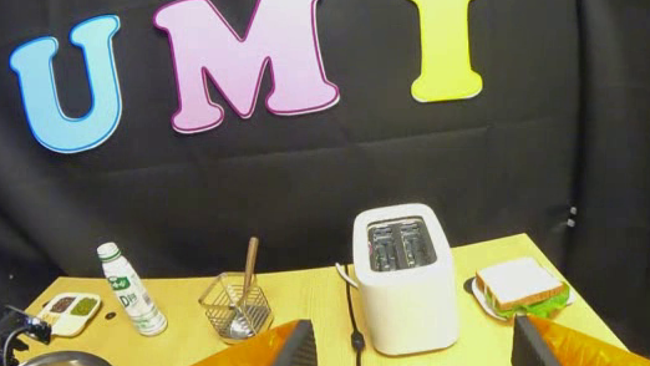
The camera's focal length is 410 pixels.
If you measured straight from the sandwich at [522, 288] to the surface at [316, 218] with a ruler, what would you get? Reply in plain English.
The 3D distance between the sandwich at [522, 288] and the surface at [316, 218] comes to 0.521 meters.
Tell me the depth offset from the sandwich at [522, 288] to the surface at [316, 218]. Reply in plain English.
The depth of the surface at [316, 218] exceeds that of the sandwich at [522, 288] by 0.417 meters.
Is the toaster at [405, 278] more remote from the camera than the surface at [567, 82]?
No
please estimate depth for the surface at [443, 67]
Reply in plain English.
In this image, the depth of the surface at [443, 67] is roughly 0.838 meters.
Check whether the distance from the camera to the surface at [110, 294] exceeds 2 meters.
No
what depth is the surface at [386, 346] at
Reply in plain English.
The estimated depth of the surface at [386, 346] from the camera is 0.508 meters.
